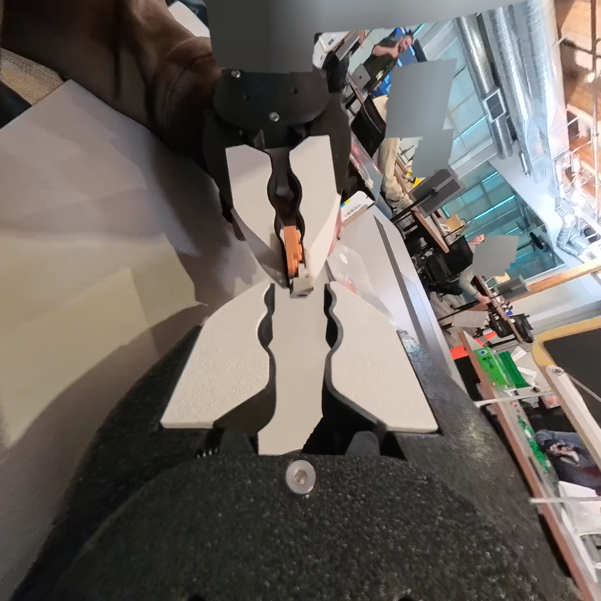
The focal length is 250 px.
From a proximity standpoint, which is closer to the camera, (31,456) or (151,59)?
(31,456)

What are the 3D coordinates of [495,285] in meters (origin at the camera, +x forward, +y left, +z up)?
(3.664, -2.827, 0.221)

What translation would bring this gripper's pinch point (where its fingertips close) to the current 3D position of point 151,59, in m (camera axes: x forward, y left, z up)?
(0.060, 0.121, 0.187)

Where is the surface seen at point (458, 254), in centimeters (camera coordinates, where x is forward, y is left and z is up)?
(357.2, -223.2, 65.8)

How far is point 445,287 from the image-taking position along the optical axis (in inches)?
152.85

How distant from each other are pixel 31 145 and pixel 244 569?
23.9cm

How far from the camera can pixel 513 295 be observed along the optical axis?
3.292 m

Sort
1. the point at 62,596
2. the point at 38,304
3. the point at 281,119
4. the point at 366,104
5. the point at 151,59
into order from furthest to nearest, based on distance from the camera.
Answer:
the point at 366,104
the point at 151,59
the point at 281,119
the point at 38,304
the point at 62,596

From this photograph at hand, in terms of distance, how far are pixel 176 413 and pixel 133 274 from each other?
0.436ft

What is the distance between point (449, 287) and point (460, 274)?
0.263 metres

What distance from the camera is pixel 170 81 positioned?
0.209m

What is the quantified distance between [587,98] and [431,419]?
6.675 meters

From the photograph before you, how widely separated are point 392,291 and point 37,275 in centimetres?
51.4

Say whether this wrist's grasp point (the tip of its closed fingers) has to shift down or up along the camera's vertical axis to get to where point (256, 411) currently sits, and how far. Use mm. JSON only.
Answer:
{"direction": "down", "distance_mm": 39}

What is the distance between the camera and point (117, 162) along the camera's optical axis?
7.63 inches

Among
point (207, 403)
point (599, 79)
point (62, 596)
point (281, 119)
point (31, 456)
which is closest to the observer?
point (62, 596)

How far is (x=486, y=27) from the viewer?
4148mm

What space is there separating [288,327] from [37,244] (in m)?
0.179

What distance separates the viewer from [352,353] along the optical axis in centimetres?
8.4

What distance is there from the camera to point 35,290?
0.412 ft

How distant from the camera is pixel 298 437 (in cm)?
19.6

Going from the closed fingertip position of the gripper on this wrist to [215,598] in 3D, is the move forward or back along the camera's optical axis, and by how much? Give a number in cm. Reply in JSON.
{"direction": "back", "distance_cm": 10.8}

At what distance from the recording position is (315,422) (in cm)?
21.5

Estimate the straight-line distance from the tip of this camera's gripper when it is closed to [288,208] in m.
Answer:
0.085

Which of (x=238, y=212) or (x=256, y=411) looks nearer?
(x=256, y=411)

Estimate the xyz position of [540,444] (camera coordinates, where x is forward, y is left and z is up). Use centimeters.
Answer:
(163.5, -155.8, -93.1)

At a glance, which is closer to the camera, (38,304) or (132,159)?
(38,304)
